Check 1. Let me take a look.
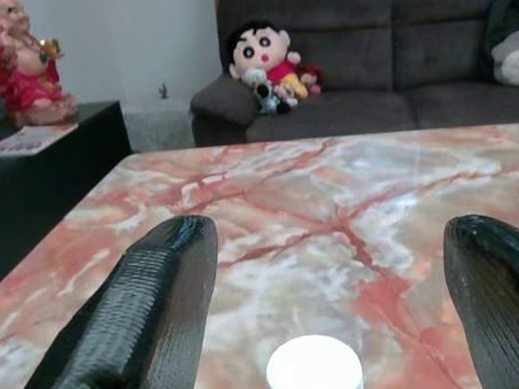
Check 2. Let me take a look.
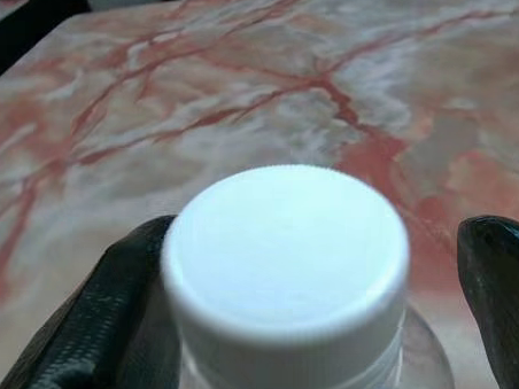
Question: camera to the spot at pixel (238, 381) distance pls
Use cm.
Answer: 6.3 centimetres

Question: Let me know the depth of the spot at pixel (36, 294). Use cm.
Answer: 25.6 centimetres

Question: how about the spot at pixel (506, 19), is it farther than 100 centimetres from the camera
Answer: nope

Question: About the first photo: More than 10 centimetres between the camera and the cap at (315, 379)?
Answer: yep

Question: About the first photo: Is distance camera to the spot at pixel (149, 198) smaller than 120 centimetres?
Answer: yep

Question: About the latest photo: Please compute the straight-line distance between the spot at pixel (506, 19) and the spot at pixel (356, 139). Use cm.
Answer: 24.7 centimetres

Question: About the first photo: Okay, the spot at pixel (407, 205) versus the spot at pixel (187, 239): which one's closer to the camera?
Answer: the spot at pixel (187, 239)

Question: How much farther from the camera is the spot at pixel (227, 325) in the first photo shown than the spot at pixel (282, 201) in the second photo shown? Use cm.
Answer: 30.4 centimetres

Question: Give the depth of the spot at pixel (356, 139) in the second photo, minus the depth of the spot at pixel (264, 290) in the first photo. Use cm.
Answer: -9.1 centimetres

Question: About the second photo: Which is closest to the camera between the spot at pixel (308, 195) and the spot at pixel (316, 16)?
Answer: the spot at pixel (308, 195)

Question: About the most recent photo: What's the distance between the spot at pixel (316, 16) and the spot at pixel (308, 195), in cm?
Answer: 49.6 centimetres

